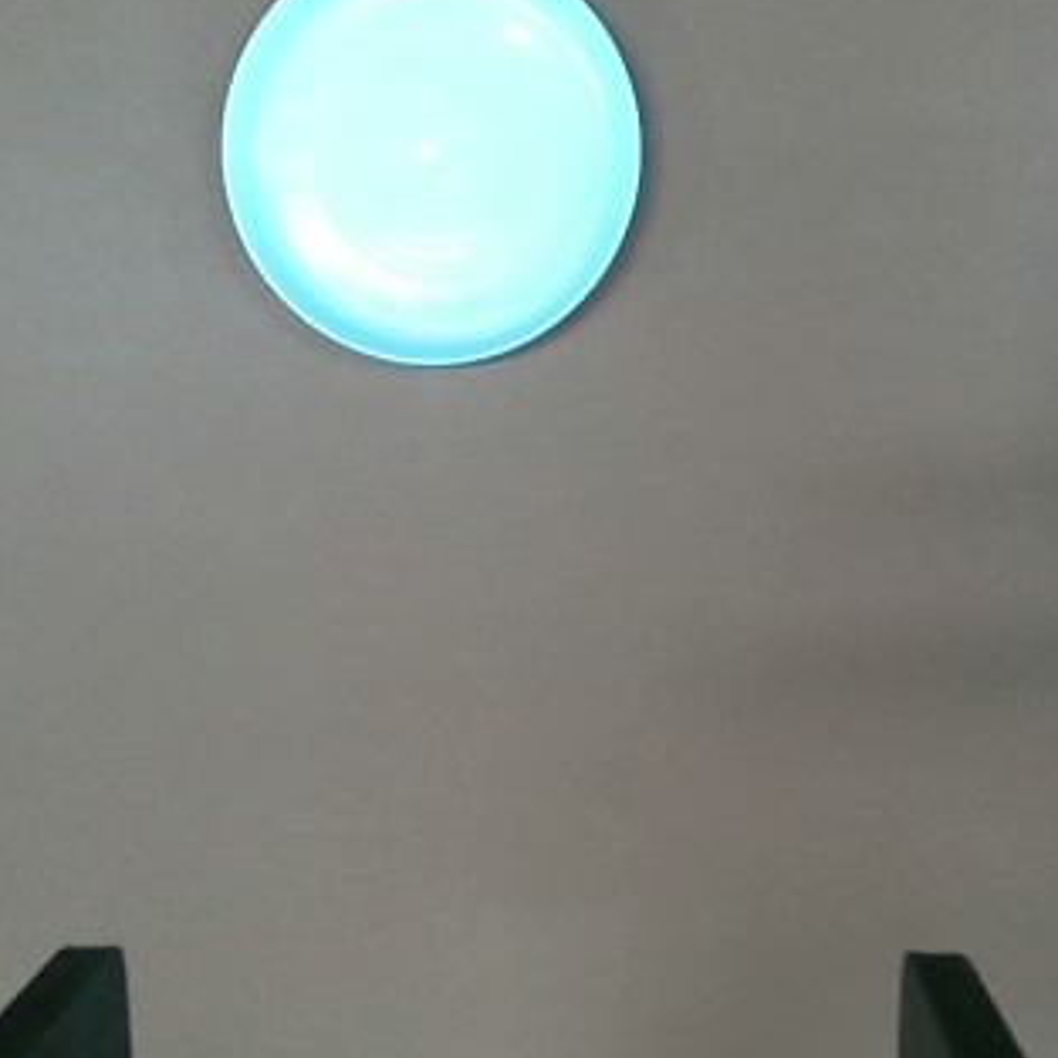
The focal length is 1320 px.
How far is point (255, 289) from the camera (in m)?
0.603
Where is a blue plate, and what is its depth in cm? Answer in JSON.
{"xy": [430, 109], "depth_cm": 58.4}
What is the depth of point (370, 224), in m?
0.592
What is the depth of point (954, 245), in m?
0.592
